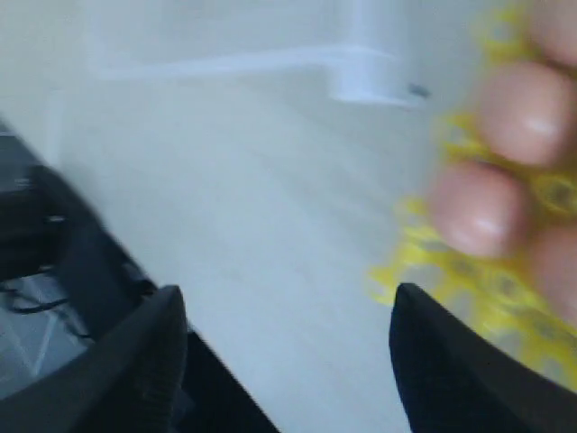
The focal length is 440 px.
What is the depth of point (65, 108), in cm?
48.4
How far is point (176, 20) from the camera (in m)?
0.359
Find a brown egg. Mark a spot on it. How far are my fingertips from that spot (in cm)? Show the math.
Where the fingertips would meet: pixel (284, 315), depth ≈ 12.0 cm
Brown egg: pixel (480, 211), depth ≈ 19.1 cm
Ahead = object depth − fingertip depth = 19.1 − 12.0 = 7.1 cm
Right of the fingertips ≈ 8.3 cm
Down from the fingertips ≈ -2.6 cm
Straight-line distance = √(ahead² + right² + down²) = √(7.1² + 8.3² + (-2.6)²) = 11.2 cm
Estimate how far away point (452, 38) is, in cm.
24.4
